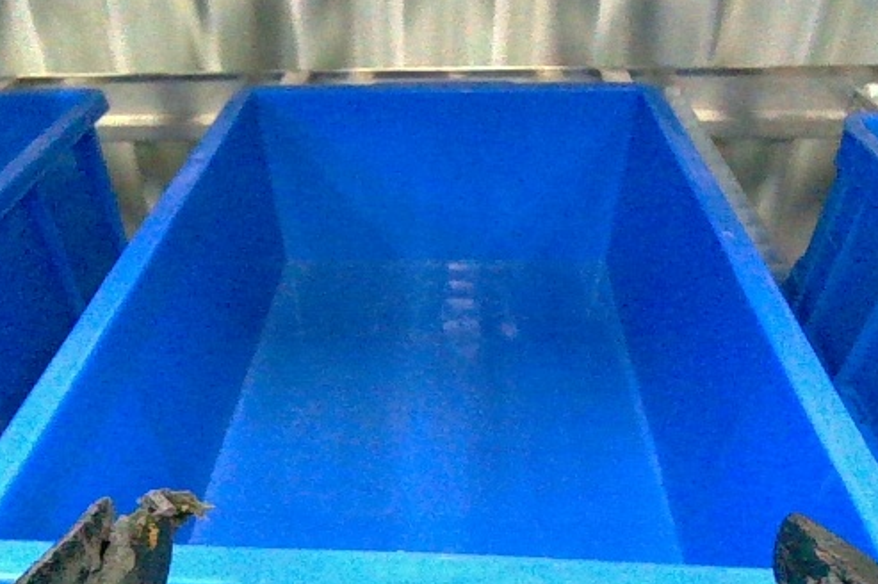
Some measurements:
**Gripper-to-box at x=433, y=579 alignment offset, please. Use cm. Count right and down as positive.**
(-0.2, +11.1)

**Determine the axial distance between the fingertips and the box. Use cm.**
9.7

